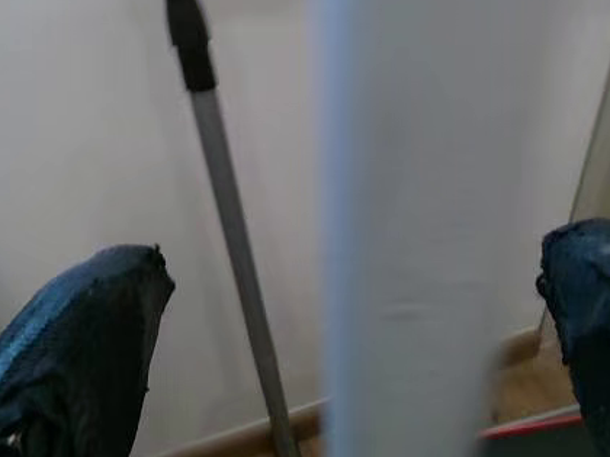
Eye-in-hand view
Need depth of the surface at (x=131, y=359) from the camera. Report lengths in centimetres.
About 8.7 cm.
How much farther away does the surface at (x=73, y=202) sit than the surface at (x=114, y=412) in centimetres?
About 47.8 cm.
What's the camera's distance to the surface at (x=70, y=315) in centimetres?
About 7.4 cm.
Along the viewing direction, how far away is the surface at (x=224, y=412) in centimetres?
About 84.6 cm.
